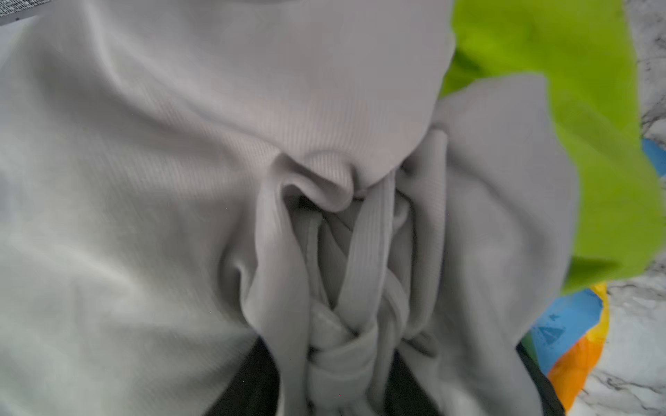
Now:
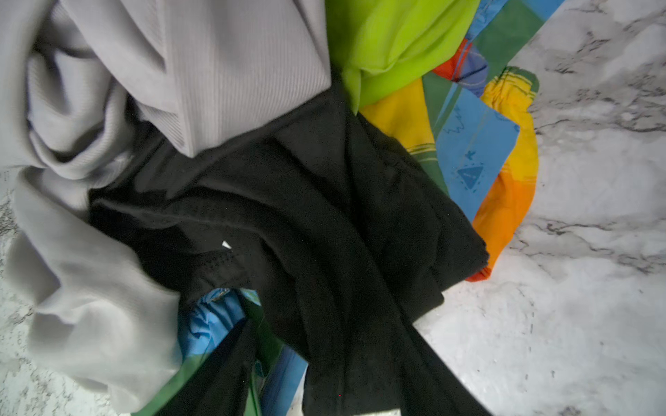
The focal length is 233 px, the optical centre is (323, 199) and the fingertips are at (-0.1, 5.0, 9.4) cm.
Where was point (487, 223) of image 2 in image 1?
[562, 377]
